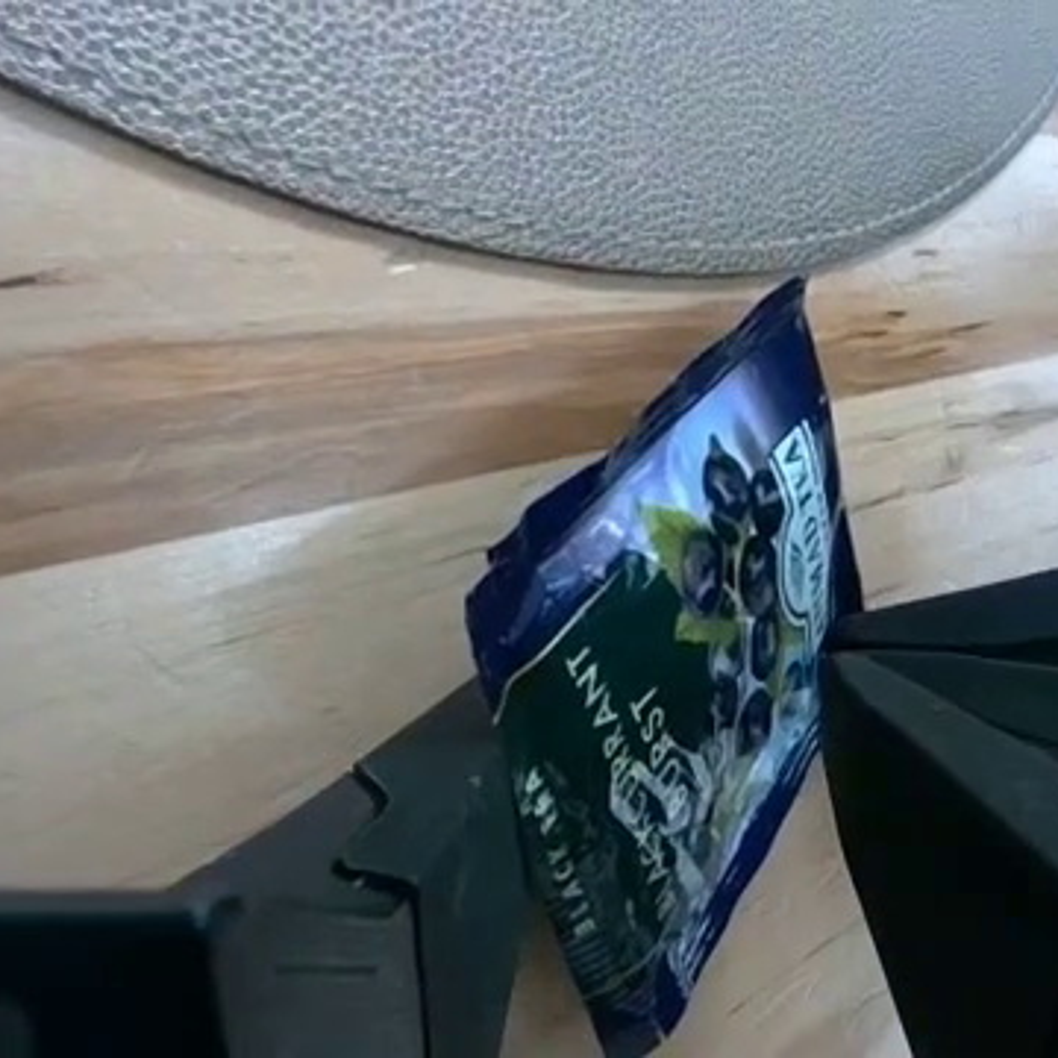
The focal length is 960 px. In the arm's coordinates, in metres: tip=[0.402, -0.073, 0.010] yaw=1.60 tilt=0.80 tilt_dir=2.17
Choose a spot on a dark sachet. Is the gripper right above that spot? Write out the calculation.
Dark sachet: at (659, 598)
Where the gripper would land: (698, 702)
Gap right in the image ≈ -0.007 m
Gap up in the image ≈ 0.012 m
Image right, in the arm's axes = (cos(yaw), sin(yaw)) = (cos(1.60), sin(1.60)) = (-0.029, 1.000)
Image up, in the arm's axes = (-sin(yaw), cos(yaw)) = (-1.000, -0.029)
Move = gap right × image right + gap up × image up = -0.007 × (-0.029, 1.000) + 0.012 × (-1.000, -0.029) = (-0.012, -0.007) m
New position = tip + move = (0.402, -0.073) + (-0.012, -0.007) = (0.390, -0.080) m
Length of the move = √((-0.012)² + (-0.007)²) = 0.014 m
Lined up (within 0.02 m)? 0.014 < 0.02, so yes
